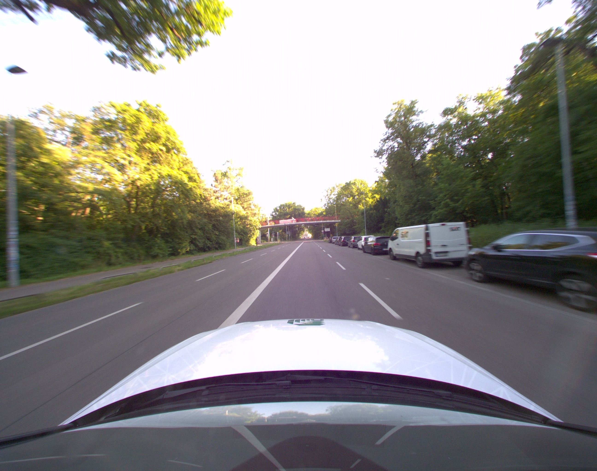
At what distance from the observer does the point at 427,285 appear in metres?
6.71

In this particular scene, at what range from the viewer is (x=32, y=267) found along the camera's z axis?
33.4ft

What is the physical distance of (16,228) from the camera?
382 inches

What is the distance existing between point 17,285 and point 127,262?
23.0 feet

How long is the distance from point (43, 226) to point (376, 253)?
21074 mm

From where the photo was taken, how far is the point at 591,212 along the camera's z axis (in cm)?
1383

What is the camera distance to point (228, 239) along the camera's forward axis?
32.0 m

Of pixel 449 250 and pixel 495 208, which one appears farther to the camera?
pixel 495 208

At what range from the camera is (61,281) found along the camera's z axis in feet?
32.7

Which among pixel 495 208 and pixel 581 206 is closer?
pixel 581 206

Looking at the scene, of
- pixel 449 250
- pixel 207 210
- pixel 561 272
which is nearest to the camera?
pixel 561 272

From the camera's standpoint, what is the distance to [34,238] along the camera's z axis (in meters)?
10.7

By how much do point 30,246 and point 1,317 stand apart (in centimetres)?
788

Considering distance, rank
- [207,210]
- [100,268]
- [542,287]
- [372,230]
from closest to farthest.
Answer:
1. [542,287]
2. [100,268]
3. [207,210]
4. [372,230]

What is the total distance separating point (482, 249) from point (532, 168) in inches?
392

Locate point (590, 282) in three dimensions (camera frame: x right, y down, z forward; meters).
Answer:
(5.34, 0.88, 4.14)

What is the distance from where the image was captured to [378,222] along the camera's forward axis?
34003 millimetres

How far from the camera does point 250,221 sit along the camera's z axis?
50.5 m

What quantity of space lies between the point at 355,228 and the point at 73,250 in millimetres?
51421

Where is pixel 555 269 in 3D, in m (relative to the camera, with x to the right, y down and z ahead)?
(5.32, 0.73, 4.71)

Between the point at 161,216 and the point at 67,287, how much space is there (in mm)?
9846

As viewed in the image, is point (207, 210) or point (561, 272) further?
point (207, 210)

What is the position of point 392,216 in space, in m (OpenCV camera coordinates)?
(12.50, -2.41, 31.25)
